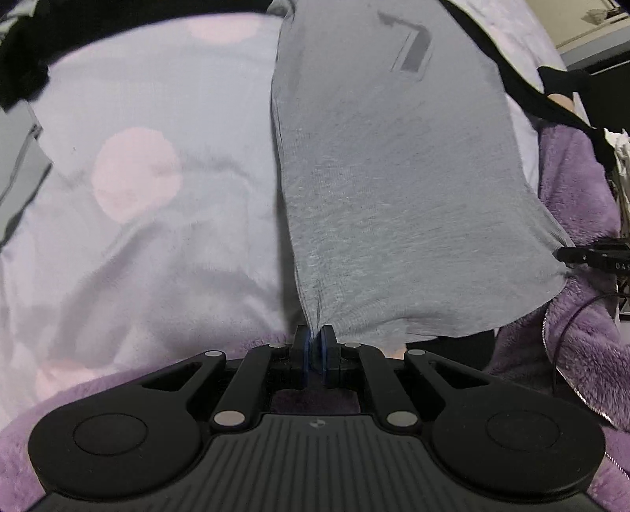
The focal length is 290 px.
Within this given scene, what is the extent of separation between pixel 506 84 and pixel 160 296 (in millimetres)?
523

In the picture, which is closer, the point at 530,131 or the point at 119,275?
the point at 119,275

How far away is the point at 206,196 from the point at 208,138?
4.2 centimetres

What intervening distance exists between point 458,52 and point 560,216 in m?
0.260

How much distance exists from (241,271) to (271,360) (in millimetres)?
98

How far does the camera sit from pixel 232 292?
7.15 inches

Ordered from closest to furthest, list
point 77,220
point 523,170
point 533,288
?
1. point 77,220
2. point 533,288
3. point 523,170

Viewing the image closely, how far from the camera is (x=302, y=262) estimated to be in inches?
7.12

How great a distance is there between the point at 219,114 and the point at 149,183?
69mm

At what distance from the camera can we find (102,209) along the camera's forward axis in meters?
0.151

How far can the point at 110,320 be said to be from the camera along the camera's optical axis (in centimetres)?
15.0

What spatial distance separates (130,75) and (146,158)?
78 millimetres

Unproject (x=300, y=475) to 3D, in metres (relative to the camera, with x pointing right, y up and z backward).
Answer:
(-0.003, -0.040, -0.046)

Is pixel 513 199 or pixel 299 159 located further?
pixel 513 199

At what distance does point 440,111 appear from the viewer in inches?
9.83

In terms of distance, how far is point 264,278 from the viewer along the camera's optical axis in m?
0.189

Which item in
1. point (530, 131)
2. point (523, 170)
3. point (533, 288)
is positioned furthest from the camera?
point (530, 131)

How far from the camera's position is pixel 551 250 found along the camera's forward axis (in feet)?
0.890

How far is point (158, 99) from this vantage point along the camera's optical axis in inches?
6.46

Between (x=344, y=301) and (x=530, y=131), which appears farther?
(x=530, y=131)

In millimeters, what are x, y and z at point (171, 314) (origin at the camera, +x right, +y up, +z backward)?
(-91, -31, -167)

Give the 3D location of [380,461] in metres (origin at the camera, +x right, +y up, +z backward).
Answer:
(0.013, -0.040, -0.049)

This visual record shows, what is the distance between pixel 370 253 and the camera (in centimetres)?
19.4
